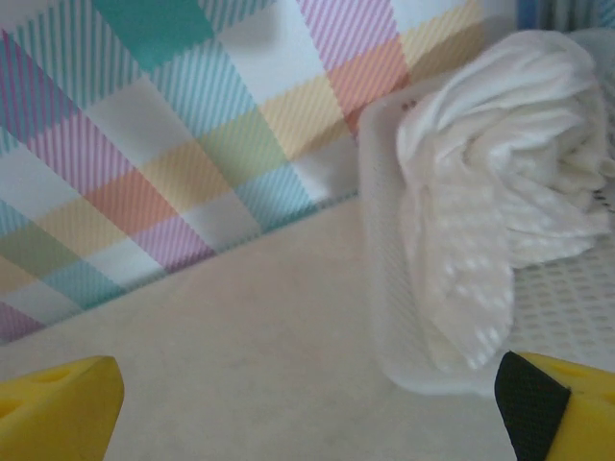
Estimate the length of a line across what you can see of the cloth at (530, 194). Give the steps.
Physical size ~ 20.8 cm
Edges: (400, 217), (605, 181)
Apparent size = sqrt((605 - 400)**2 + (217 - 181)**2) = 208 px
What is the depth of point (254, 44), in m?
0.388
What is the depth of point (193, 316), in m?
0.499
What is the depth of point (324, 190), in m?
0.531
